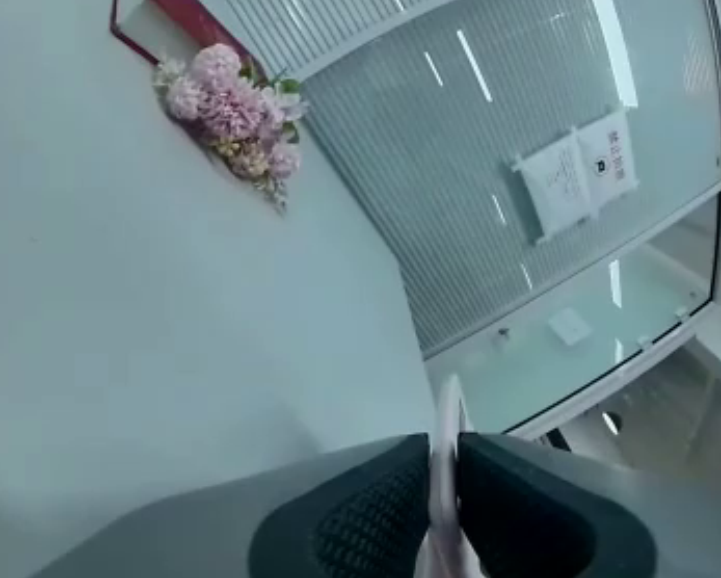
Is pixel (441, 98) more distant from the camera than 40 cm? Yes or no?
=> Yes
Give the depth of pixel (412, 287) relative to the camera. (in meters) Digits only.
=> 1.164
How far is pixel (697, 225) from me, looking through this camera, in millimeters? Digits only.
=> 1201
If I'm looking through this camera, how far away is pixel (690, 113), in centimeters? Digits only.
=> 74.6
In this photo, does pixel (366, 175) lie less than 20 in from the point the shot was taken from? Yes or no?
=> No
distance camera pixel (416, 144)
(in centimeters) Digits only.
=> 90.1
